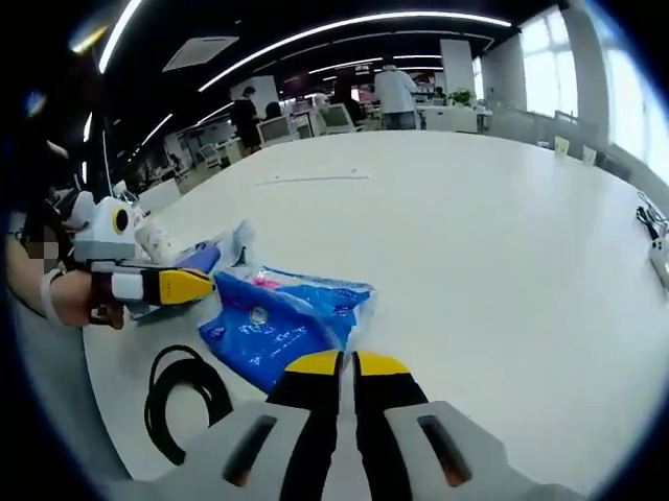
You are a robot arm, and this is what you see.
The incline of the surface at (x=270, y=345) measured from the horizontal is 7 deg.
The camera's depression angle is 37 deg.
